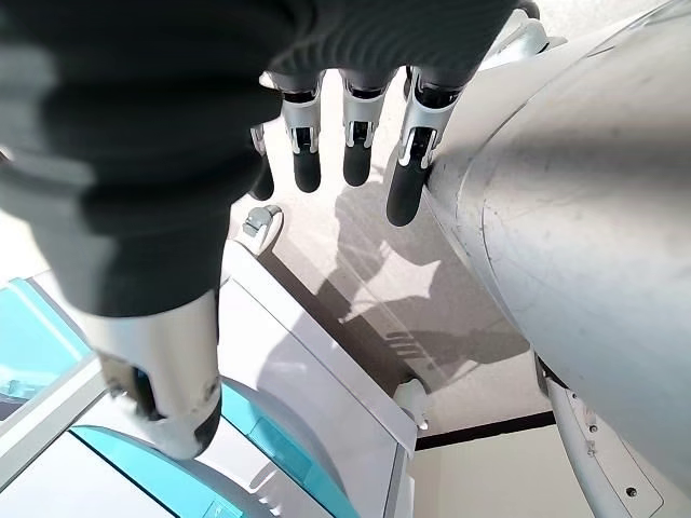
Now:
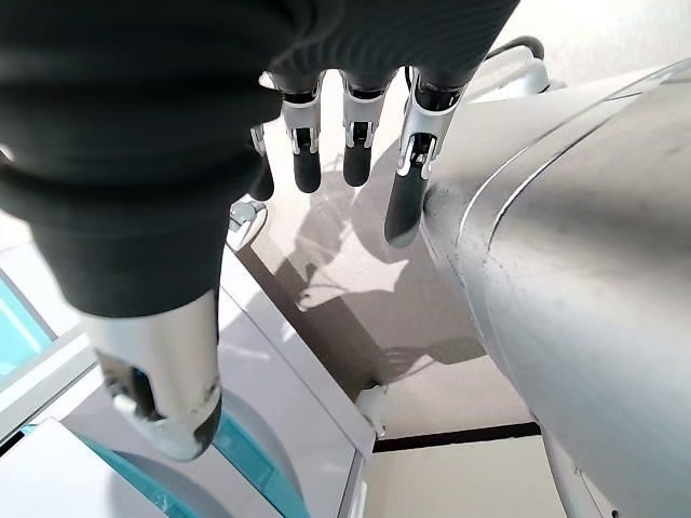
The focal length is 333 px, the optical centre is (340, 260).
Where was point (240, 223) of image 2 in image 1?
[257, 228]
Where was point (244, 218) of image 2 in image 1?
[260, 222]
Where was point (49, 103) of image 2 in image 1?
on the gripper
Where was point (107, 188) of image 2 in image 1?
on the gripper
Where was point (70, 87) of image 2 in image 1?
on the gripper
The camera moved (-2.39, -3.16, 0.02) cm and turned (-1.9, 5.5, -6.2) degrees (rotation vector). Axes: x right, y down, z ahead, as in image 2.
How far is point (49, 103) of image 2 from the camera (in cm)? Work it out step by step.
In image 1: it moves with the camera, so can't triangulate
Depth ≈ 3.7 cm
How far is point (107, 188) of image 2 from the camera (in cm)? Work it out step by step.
In image 1: it moves with the camera, so can't triangulate
Depth ≈ 4.3 cm
